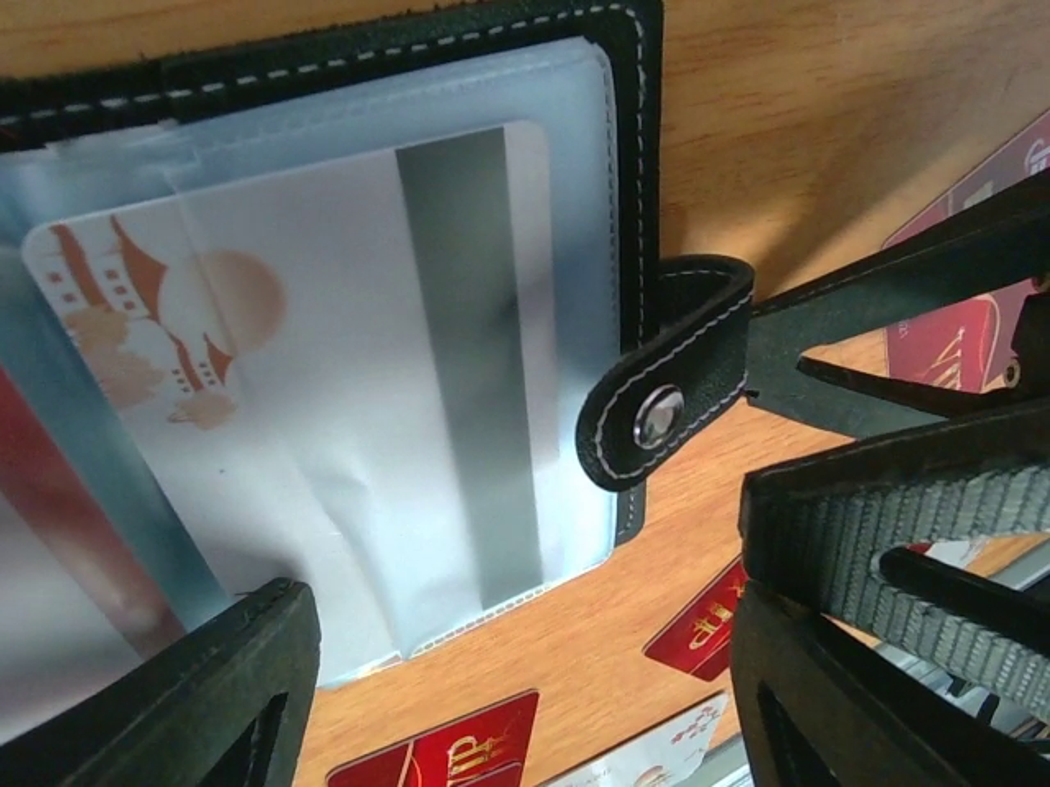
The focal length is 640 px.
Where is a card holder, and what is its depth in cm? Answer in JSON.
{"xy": [304, 217], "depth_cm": 6.8}
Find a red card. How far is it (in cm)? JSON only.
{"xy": [479, 750], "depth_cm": 16.4}
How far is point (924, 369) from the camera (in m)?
0.166
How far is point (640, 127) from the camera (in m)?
0.085
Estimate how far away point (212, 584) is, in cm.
8.7
